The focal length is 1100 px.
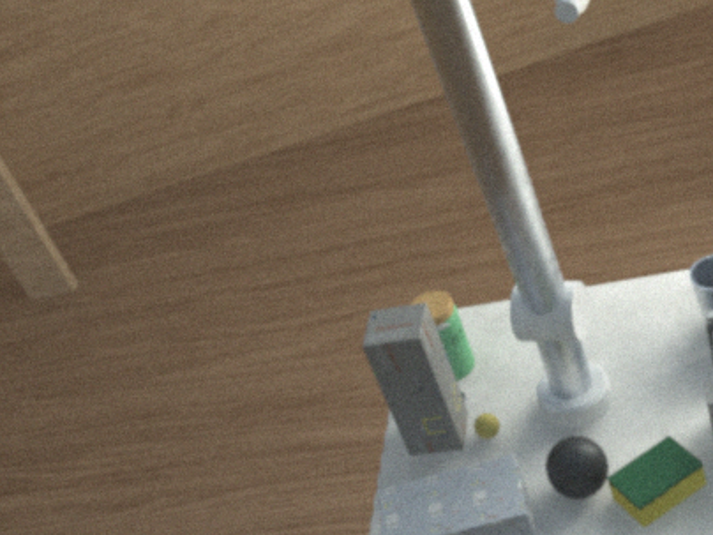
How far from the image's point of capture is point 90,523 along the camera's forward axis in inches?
108.87

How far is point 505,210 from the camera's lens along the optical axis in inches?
44.71

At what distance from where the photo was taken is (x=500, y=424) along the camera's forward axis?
4.486ft

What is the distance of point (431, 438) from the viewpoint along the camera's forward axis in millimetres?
1351

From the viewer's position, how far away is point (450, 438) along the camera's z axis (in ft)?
4.413

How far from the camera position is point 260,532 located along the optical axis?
2545 millimetres

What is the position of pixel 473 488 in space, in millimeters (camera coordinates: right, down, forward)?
(131, 246, 1211)

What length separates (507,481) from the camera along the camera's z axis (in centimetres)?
120.3

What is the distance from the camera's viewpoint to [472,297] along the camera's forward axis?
297.0 cm

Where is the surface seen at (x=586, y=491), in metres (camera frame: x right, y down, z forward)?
(0.255, 0.248, 1.196)

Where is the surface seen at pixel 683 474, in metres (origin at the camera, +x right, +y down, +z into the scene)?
(0.355, 0.224, 1.163)

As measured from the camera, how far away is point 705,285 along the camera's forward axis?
136.4cm
